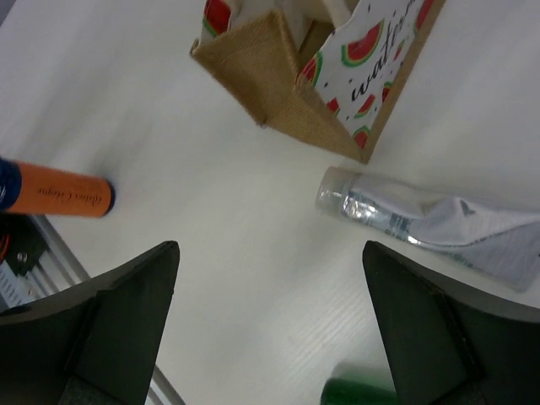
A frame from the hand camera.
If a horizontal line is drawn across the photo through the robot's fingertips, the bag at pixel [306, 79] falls above it.
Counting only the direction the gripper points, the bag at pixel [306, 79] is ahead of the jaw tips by 11 centimeters.
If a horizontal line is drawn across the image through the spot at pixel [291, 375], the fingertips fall above it.
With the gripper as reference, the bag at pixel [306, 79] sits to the right.
